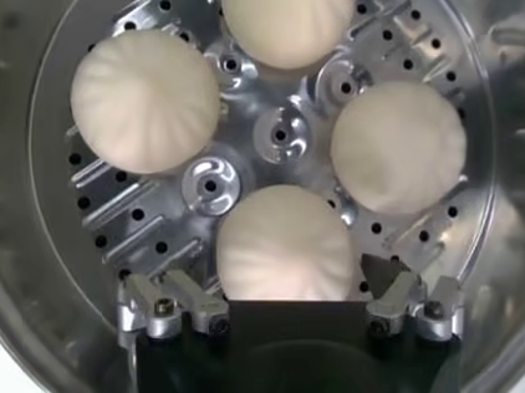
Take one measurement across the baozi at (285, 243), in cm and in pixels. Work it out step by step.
Physical size: about 7.0 cm
Edges: (217, 243), (351, 243)
Size in pixels = 351 - 217 = 134 px
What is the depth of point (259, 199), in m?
0.210
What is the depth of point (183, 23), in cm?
24.1
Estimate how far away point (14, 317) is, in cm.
16.4
